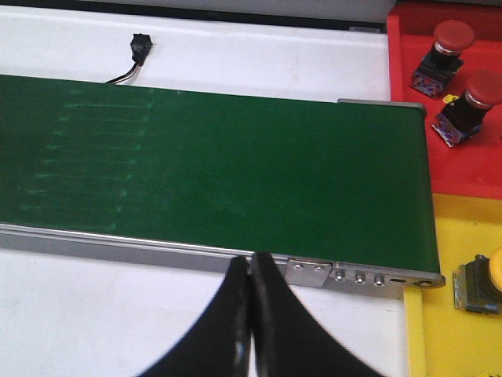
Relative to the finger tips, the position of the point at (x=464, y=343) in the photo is lower.
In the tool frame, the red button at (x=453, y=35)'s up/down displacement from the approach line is 6.9 cm up.
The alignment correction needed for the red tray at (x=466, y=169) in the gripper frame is 21.5 cm to the right and 5.8 cm down.
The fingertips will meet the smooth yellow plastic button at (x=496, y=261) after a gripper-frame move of 17.2 cm to the right, 8.1 cm down and 14.2 cm forward.
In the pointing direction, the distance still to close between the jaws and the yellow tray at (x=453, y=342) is 15.6 cm.
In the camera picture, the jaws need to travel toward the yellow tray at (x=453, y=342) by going down.
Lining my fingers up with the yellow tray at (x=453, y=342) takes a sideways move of 16.4 cm to the right.
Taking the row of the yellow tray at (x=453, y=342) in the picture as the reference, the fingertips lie above it.
